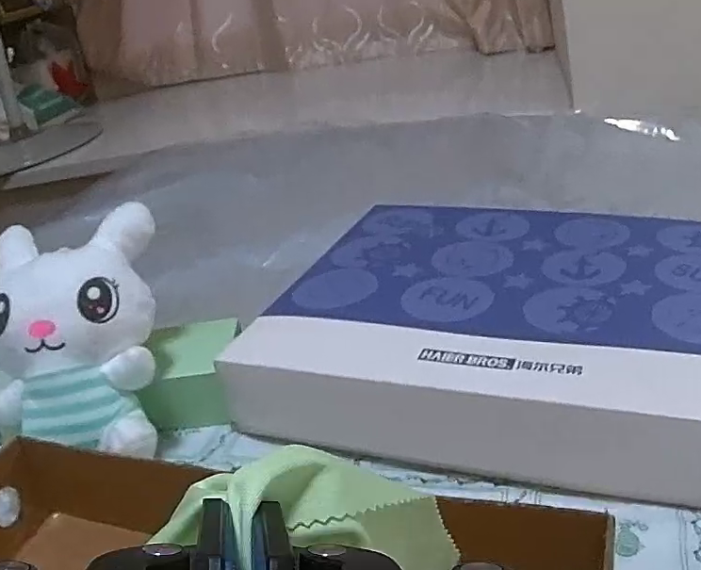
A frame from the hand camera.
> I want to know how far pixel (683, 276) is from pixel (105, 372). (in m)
0.395
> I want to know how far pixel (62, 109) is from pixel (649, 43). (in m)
1.535
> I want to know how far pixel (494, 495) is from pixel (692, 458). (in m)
0.114
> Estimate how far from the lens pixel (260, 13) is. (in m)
1.906
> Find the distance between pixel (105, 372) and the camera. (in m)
0.423
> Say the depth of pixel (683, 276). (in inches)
17.9
